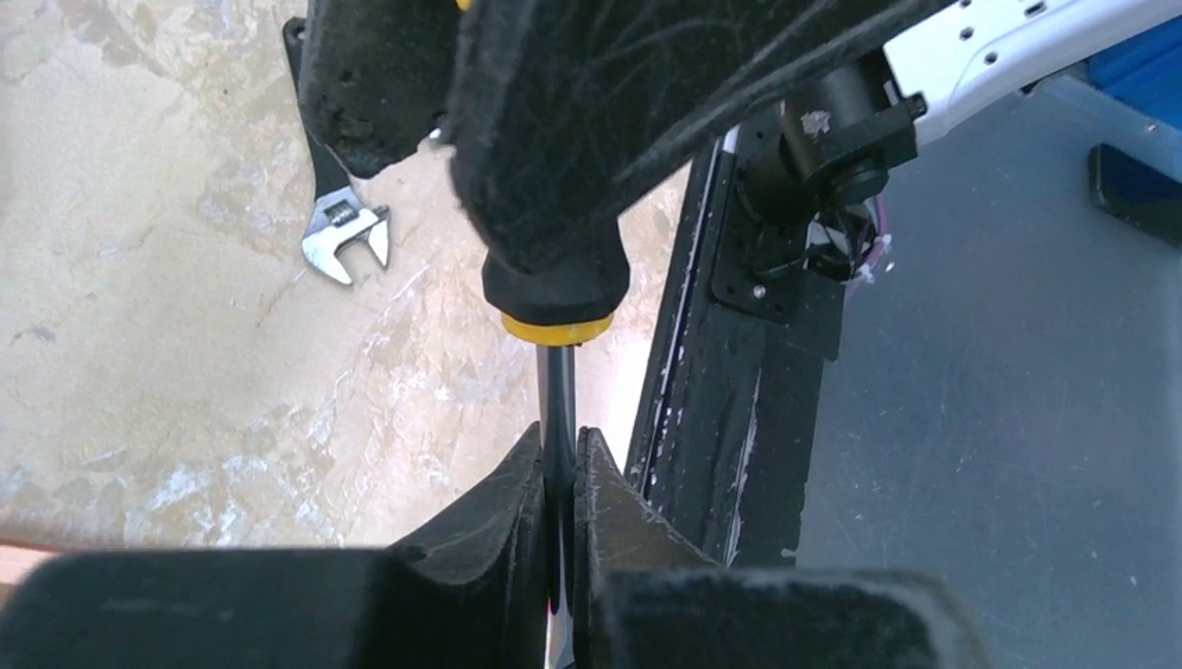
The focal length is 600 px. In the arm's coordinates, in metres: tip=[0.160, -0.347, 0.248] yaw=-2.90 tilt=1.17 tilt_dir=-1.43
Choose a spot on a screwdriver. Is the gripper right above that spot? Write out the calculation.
Screwdriver: at (558, 397)
Spot straight below the gripper: (487, 494)
Offset right in the picture ≈ -0.011 m (measured in the arm's xy plane; from this camera angle, the point appears right of the landing spot)
Offset up in the picture ≈ 0.000 m
Picture right, in the arm's axes = (cos(yaw), sin(yaw)) = (cos(-2.90), sin(-2.90)) = (-0.971, -0.239)
Picture up, in the arm's axes = (-sin(yaw), cos(yaw)) = (0.239, -0.971)
Move = offset right × picture right + offset up × picture up = -0.011 × (-0.971, -0.239) + 0.000 × (0.239, -0.971) = (0.011, 0.003) m
Target = tip + move = (0.160, -0.347) + (0.011, 0.003) = (0.171, -0.344) m
Distance to move = √(0.011² + 0.003²) = 0.011 m
Lined up (within 0.02 m)? 0.011 < 0.02, so yes
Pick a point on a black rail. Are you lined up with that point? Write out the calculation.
Black rail: at (726, 392)
Spot straight below the gripper: (487, 494)
Offset right in the picture ≈ 0.162 m
Offset up in the picture ≈ 0.073 m
Picture right, in the arm's axes = (cos(yaw), sin(yaw)) = (cos(-2.90), sin(-2.90)) = (-0.971, -0.239)
Picture up, in the arm's axes = (-sin(yaw), cos(yaw)) = (0.239, -0.971)
Move = offset right × picture right + offset up × picture up = 0.162 × (-0.971, -0.239) + 0.073 × (0.239, -0.971) = (-0.140, -0.110) m
Target = tip + move = (0.160, -0.347) + (-0.140, -0.110) = (0.020, -0.457) m
Distance to move = √((-0.140)² + (-0.110)²) = 0.178 m
Lined up (within 0.02 m)? 0.178 ≥ 0.02, so no
